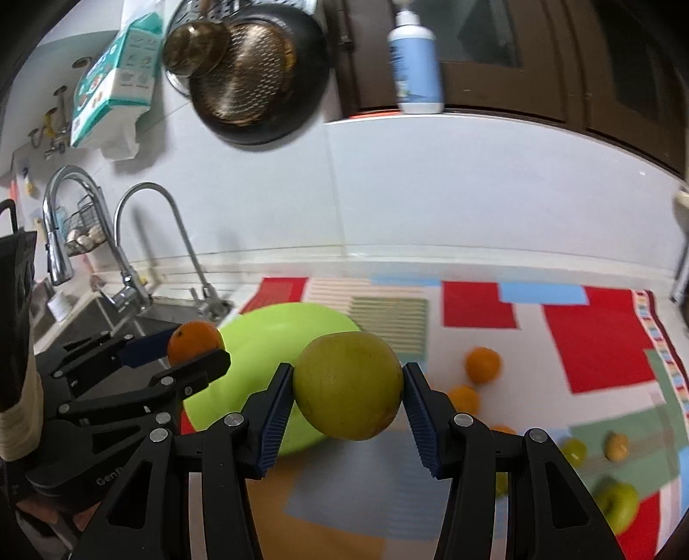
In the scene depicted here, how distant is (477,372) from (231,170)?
433 millimetres

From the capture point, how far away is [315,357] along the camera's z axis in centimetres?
10.1

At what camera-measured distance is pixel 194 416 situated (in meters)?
0.217

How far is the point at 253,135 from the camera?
0.314 metres

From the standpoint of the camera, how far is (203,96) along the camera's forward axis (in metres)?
0.269

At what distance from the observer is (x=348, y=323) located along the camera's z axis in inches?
12.28

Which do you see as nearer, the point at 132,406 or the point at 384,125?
the point at 132,406

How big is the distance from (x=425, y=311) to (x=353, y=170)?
0.686 feet

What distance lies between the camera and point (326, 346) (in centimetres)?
10.3

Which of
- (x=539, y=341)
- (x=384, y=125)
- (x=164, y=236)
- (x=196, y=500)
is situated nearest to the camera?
(x=196, y=500)

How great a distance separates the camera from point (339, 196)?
1.192 ft

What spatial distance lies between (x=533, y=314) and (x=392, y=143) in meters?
0.290

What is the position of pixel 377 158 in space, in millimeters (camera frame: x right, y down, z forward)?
(42, -158, 320)

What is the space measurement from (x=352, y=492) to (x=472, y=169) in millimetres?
371

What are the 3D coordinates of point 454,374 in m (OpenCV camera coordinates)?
(0.114, 0.096, 0.247)

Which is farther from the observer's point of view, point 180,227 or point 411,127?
point 180,227

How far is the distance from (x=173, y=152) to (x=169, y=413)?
47.6 cm

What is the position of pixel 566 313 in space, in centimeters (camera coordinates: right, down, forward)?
(30.7, 4.0, 27.2)

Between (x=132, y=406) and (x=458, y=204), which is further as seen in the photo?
(x=458, y=204)

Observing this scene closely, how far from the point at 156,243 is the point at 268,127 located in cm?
42.1

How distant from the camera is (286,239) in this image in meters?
0.425

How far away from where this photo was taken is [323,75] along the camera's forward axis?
26.0 cm

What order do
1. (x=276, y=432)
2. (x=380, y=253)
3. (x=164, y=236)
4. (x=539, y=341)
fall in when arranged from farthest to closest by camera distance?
1. (x=164, y=236)
2. (x=380, y=253)
3. (x=539, y=341)
4. (x=276, y=432)
